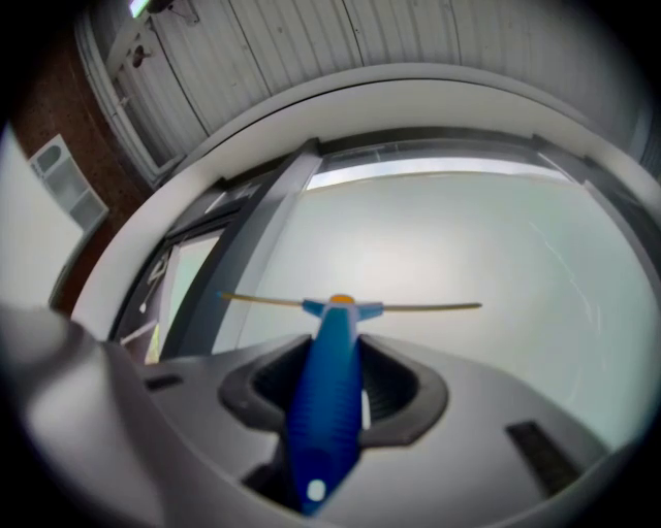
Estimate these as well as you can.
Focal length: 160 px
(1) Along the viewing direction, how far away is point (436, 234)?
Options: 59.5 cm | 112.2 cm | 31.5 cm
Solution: 31.5 cm
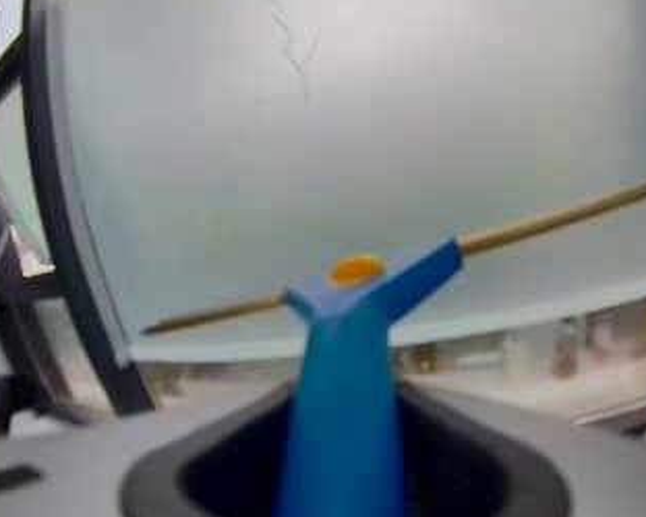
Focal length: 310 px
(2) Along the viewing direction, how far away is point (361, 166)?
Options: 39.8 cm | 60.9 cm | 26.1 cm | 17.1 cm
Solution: 60.9 cm
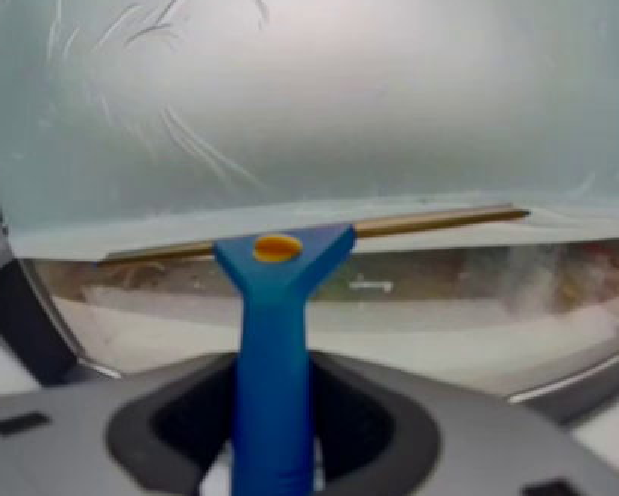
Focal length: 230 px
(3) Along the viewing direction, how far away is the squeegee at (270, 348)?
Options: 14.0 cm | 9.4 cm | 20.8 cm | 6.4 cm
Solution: 9.4 cm
